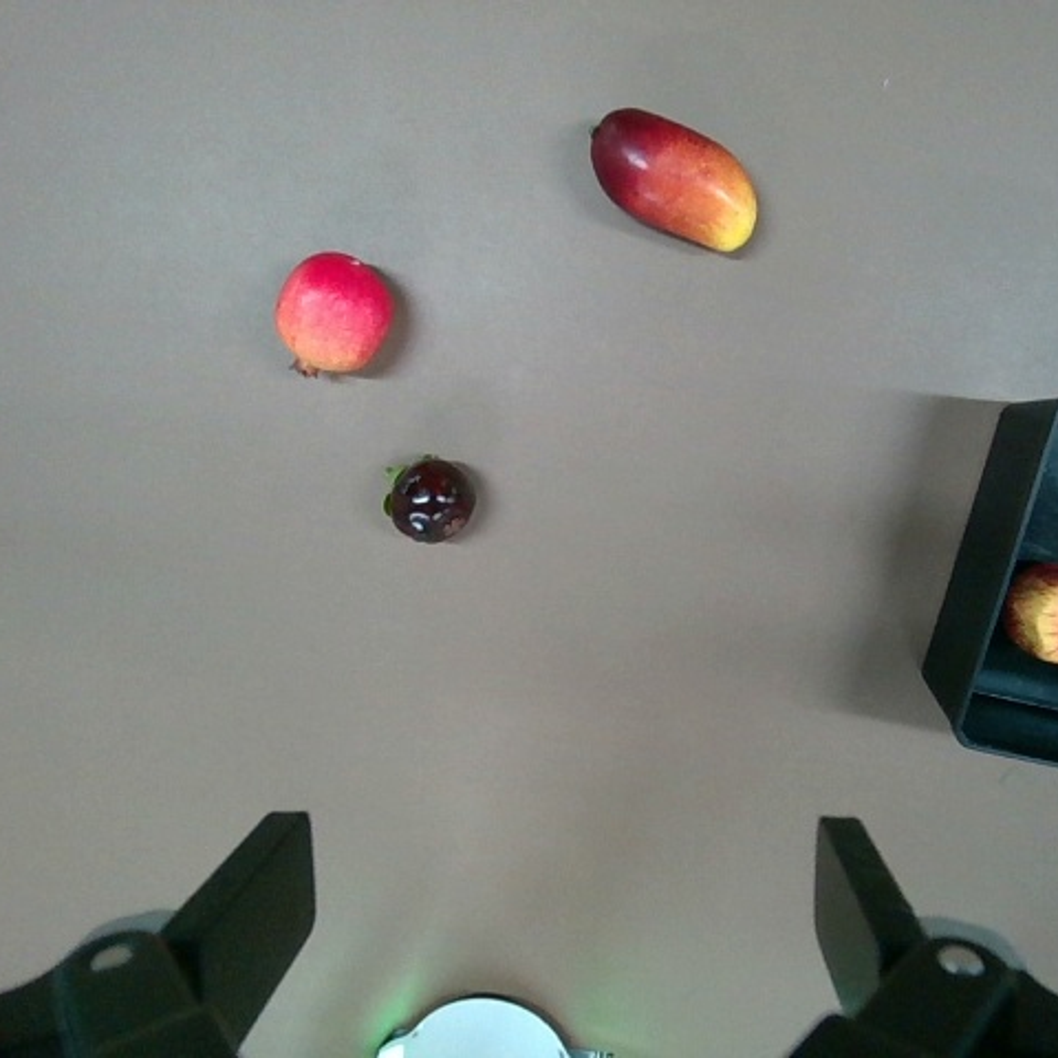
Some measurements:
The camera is 0.638 metres above the work surface.
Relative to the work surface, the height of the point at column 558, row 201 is 0.000 metres.
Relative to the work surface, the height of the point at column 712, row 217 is 0.047 metres.
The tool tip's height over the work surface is 0.490 metres.
